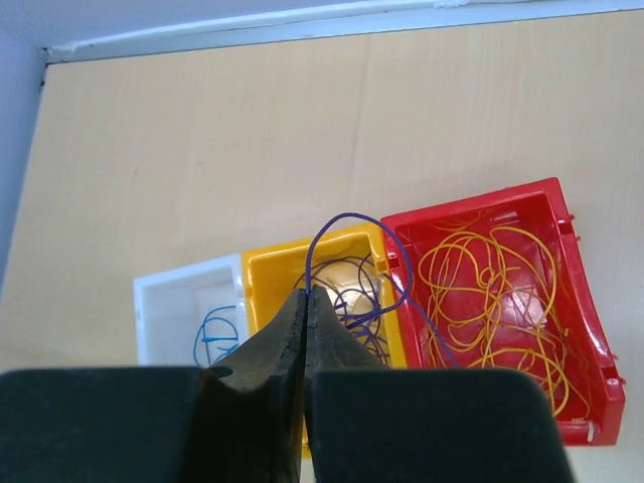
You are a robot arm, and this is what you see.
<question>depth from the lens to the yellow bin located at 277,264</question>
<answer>around 33.1 centimeters</answer>
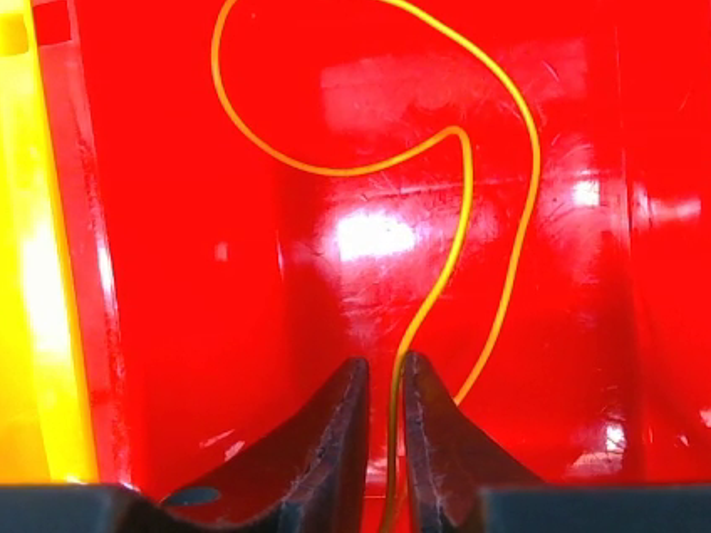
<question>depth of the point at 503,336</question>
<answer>around 18.0 centimeters</answer>
